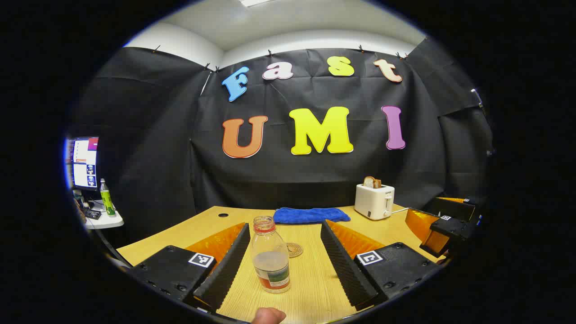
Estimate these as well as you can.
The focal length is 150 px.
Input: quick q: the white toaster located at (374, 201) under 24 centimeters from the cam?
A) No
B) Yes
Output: A)
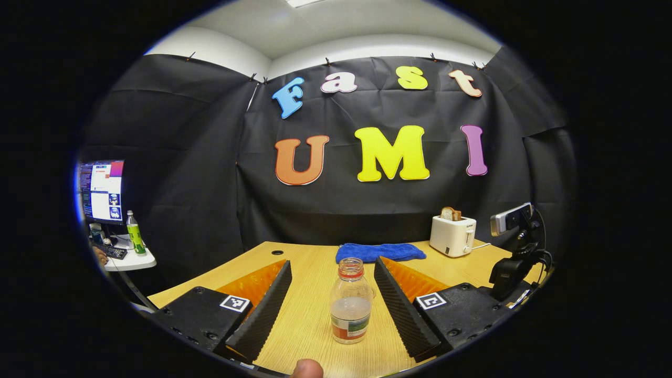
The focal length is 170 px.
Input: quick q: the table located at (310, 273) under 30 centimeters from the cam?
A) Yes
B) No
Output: B)
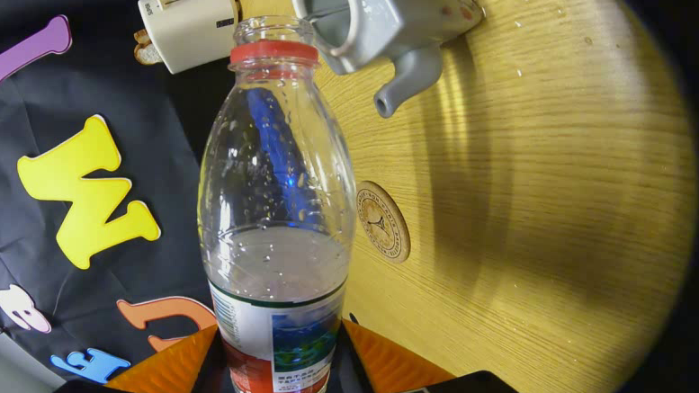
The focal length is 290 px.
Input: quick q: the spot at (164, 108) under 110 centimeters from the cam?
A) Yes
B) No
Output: A)
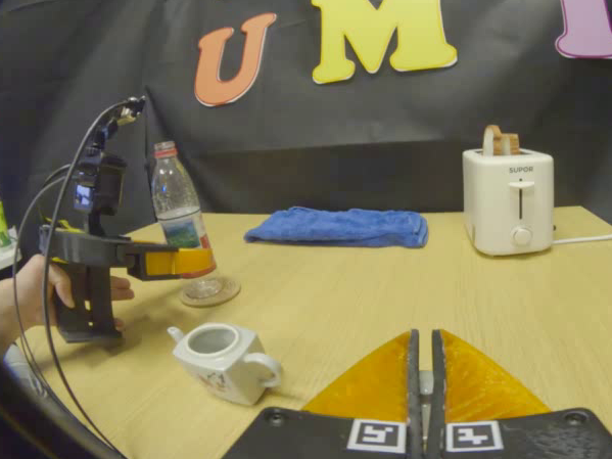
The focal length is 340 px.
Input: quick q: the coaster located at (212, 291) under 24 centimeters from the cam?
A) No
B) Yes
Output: A)
